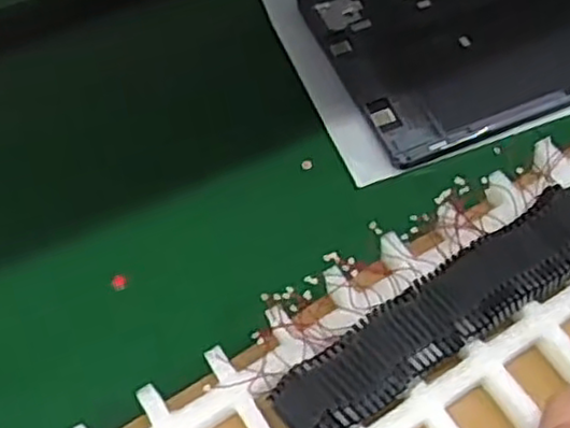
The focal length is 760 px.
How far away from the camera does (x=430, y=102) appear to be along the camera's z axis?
18.93 inches

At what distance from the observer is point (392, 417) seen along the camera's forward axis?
1.147ft

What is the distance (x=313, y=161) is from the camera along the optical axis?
466 mm

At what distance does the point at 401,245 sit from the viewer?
384 mm

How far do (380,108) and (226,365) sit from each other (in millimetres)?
202

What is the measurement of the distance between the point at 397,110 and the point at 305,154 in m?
0.065

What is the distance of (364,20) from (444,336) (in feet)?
0.843

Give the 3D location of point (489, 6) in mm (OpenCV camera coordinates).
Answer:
(143, -144, 517)

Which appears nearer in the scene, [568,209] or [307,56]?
[568,209]

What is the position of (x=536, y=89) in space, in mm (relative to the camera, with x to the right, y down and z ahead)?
(161, -80, 476)

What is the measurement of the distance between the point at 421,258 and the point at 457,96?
146 millimetres

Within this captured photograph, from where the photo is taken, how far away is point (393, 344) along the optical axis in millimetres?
342

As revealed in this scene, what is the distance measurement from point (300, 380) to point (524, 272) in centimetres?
11.9

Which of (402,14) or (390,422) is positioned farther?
(402,14)

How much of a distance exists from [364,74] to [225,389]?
23.6cm

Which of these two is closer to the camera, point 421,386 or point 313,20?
point 421,386

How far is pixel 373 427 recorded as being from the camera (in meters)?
0.348

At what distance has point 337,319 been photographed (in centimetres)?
36.0

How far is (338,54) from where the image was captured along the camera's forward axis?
0.507 meters

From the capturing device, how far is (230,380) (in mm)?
358

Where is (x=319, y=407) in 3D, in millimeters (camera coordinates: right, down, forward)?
(15, 84, 333)
